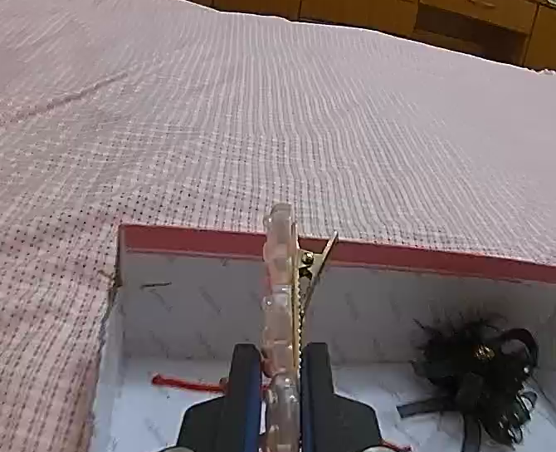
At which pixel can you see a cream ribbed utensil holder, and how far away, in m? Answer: No cream ribbed utensil holder in view, so I can't say.
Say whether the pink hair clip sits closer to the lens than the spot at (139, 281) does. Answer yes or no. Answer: Yes.
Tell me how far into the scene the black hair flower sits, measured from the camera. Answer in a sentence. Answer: The depth at the black hair flower is 0.259 m.
